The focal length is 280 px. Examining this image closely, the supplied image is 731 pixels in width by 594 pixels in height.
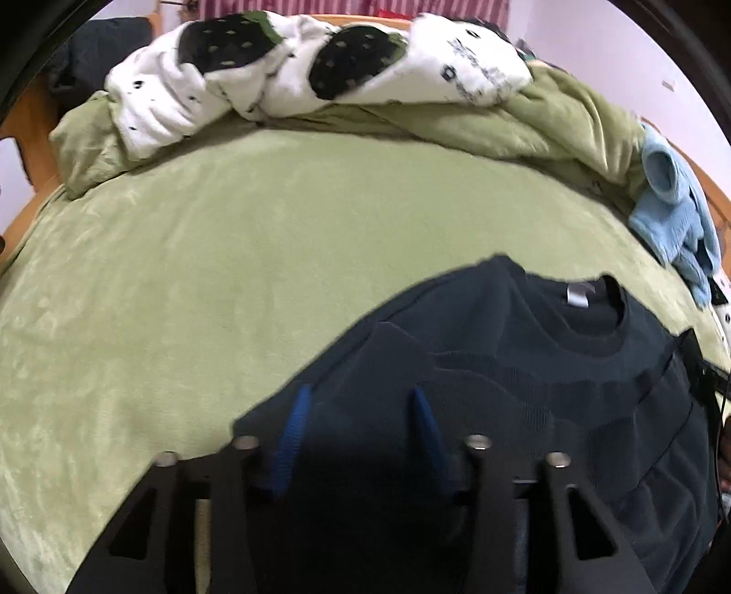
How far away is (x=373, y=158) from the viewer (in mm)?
314

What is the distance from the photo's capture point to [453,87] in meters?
0.285

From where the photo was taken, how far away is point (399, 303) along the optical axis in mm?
165

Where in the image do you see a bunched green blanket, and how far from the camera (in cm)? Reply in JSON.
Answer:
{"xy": [548, 128], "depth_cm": 31.8}

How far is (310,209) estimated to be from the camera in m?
0.233

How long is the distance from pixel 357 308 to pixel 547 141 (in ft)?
1.572

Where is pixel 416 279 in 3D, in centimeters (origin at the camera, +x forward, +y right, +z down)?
(19.4, 3.9, -2.7)

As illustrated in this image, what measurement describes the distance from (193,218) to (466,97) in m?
0.410

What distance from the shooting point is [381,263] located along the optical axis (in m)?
0.201

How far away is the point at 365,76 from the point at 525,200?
27.9cm

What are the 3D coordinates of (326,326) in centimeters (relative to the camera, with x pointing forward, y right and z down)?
(16.5, -2.1, 0.5)

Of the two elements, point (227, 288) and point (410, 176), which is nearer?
point (227, 288)

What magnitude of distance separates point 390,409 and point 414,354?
3.2 centimetres

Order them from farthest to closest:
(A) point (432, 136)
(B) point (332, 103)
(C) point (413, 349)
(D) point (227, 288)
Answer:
1. (A) point (432, 136)
2. (B) point (332, 103)
3. (D) point (227, 288)
4. (C) point (413, 349)

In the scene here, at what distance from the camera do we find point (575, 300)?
19.0cm

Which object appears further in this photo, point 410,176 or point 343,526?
point 410,176

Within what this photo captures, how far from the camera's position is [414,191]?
0.272 metres

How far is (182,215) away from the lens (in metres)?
0.219

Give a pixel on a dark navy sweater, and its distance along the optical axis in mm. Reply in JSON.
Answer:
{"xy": [525, 389], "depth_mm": 140}
